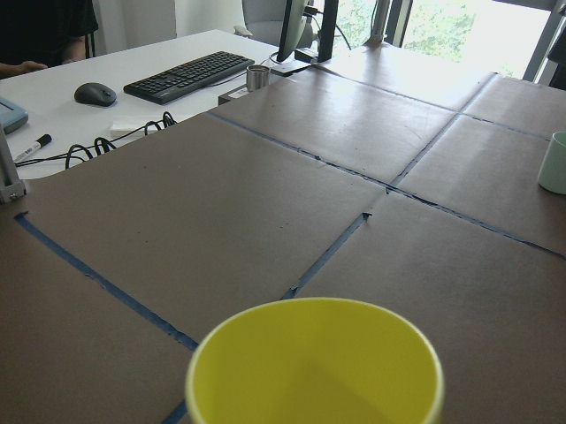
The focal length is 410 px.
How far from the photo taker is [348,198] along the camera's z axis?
612mm

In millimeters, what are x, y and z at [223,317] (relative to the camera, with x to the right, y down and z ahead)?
(-61, 106, 420)

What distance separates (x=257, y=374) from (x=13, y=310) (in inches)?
14.61

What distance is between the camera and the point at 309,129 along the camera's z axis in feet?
2.584

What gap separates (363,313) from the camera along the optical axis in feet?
0.478

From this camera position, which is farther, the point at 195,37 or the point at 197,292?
the point at 195,37

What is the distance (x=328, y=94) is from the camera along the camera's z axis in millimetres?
939

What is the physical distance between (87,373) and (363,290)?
0.289 meters

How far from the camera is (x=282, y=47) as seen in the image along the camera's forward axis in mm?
971

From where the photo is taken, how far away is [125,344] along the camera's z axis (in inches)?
15.18

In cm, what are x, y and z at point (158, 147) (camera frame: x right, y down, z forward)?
(-20.7, -11.1, 68.4)

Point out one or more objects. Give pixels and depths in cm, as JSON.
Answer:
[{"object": "keyboard", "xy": [190, 77], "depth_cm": 115.4}, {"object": "small metal cup", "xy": [257, 79], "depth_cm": 96.8}]

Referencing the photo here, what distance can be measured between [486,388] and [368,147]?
464 mm

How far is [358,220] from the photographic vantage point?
0.572 m

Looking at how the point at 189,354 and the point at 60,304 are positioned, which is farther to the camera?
the point at 60,304

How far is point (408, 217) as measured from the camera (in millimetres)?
585

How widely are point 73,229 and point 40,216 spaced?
0.173ft

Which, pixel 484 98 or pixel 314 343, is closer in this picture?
pixel 314 343
